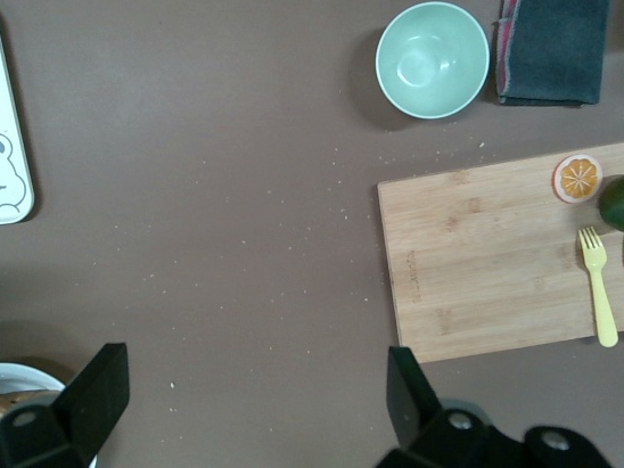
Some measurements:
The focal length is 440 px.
Input: Does a 0.9 inches opening suffice to grasp the orange slice across its width?
Output: Nope.
Input: please estimate depth for the wooden cutting board
[inches] Roughly is fine. Digits only.
Output: 21
Input: Along the viewing direction, how far away is the orange slice? [inches] Roughly is fine. Digits only.
Output: 20
